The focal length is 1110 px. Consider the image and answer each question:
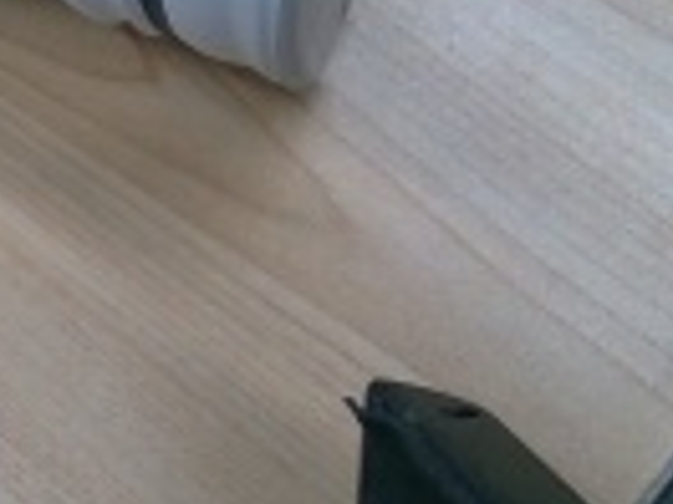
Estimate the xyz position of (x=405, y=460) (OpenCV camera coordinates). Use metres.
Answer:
(0.005, 0.017, 0.095)

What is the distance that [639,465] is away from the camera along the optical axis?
18.0 centimetres

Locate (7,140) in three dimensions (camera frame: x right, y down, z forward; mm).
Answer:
(-55, -19, 182)

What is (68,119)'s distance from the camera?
0.184m

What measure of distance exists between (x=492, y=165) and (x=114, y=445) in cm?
7.5

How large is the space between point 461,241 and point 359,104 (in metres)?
0.028

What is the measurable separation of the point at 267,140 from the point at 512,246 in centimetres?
4.2

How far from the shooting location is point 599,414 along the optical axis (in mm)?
181

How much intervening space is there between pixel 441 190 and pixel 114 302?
55mm

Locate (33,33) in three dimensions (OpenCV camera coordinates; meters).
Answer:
(-0.051, -0.037, 0.187)

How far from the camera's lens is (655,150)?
0.192 metres

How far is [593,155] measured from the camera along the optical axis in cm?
19.1

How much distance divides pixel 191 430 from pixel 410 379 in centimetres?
3.5

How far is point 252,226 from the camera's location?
18.3 centimetres

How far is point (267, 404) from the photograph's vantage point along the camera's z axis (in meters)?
0.176

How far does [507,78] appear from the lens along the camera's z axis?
193 mm

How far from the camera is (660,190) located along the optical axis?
0.191 m

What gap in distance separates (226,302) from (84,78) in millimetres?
45
